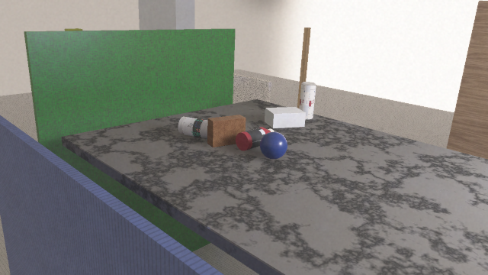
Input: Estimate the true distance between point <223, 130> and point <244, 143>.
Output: 0.076 m
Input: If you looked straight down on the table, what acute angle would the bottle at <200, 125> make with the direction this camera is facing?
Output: 69°
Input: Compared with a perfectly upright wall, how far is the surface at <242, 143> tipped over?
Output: 0°
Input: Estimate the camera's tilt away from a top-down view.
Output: 72°
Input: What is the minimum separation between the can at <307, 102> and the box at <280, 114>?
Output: 0.027 m
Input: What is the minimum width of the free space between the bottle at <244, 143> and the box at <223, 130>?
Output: 0.015 m
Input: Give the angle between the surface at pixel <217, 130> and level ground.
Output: 90°
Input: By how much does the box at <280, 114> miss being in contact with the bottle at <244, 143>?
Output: 0.130 m
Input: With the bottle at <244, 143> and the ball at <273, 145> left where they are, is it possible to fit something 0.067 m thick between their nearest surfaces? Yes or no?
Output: no
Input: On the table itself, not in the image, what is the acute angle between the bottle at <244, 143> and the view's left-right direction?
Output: 45°
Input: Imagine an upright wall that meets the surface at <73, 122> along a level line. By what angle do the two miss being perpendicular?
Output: 90°
